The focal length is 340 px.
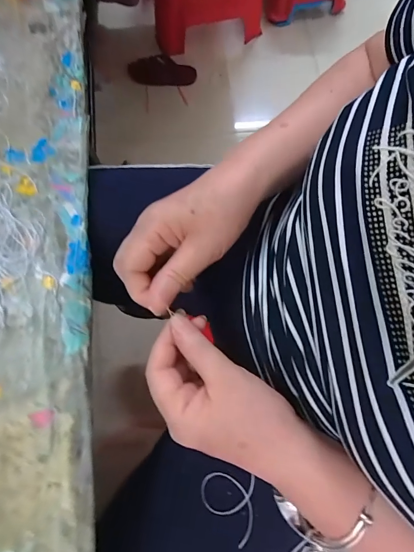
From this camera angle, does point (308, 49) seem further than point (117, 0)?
Yes

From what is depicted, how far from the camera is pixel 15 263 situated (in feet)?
1.054

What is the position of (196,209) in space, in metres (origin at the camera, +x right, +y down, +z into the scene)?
(-0.007, -0.047, 0.231)

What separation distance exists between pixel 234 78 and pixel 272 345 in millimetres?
1114

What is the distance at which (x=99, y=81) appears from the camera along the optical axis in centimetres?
100.9

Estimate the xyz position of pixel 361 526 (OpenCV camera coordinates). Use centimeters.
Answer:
(9.4, 15.0, 21.8)

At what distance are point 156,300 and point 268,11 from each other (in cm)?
126.9

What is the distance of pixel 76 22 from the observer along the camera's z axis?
0.382 metres

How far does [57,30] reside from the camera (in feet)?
1.235

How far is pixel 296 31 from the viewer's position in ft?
3.883

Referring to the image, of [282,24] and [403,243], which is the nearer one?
[403,243]

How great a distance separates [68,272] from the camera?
1.066 feet

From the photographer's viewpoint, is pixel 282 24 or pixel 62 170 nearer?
pixel 62 170

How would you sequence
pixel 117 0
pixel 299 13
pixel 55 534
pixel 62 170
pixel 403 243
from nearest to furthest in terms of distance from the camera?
pixel 403 243, pixel 55 534, pixel 62 170, pixel 117 0, pixel 299 13

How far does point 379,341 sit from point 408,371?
18mm

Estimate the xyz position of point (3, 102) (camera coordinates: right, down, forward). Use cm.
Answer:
(-22.1, -18.9, 35.3)

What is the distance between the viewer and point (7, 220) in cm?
32.9

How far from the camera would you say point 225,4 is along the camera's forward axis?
1.014 metres

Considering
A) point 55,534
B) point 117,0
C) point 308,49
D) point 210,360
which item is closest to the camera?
point 210,360

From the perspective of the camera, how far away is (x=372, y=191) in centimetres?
18.0

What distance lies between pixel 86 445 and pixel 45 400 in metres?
0.052

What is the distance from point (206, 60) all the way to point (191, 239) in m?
1.064

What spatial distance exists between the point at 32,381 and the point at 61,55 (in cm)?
34.9
